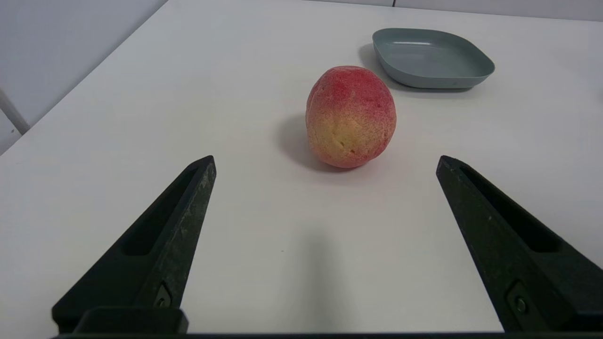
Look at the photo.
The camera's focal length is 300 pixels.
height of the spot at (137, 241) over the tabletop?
Approx. 4.0 inches.

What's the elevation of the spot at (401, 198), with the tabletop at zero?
Approx. 0.0 inches.

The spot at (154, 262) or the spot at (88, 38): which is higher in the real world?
The spot at (154, 262).

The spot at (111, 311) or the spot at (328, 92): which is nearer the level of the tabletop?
The spot at (328, 92).

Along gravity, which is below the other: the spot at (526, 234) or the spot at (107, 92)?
The spot at (107, 92).

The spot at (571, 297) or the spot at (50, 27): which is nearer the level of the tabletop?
The spot at (50, 27).

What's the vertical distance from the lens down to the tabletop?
Approx. 6.9 inches.

